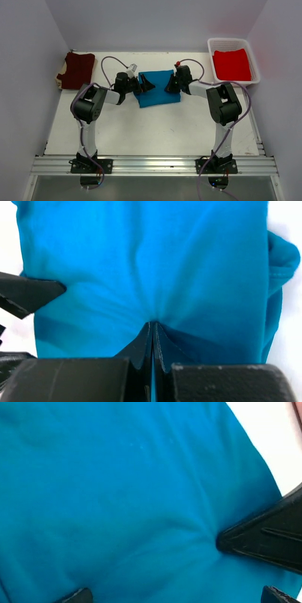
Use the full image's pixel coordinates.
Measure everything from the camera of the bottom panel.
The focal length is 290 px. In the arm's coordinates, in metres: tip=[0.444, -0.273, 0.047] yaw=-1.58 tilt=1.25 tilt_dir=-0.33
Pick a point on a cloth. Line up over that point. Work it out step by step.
Cloth: pixel (113, 497)
Where the gripper would land: (139, 597)
Error right in the picture ~ -0.024 m
Error up in the picture ~ 0.056 m
Picture right, in the arm's axes = (cos(yaw), sin(yaw)) = (cos(-1.58), sin(-1.58)) = (-0.009, -1.000)
Picture up, in the arm's axes = (-sin(yaw), cos(yaw)) = (1.000, -0.009)
Move = error right * picture right + error up * picture up = -0.024 * (-0.009, -1.000) + 0.056 * (1.000, -0.009) = (0.056, 0.023) m
Target = tip + move = (0.444, -0.273) + (0.056, 0.023) = (0.500, -0.250) m
Length of the move = sqrt(0.056**2 + 0.023**2) = 0.061 m
Lined up already (within 0.02 m)? 0.061 >= 0.02, so no
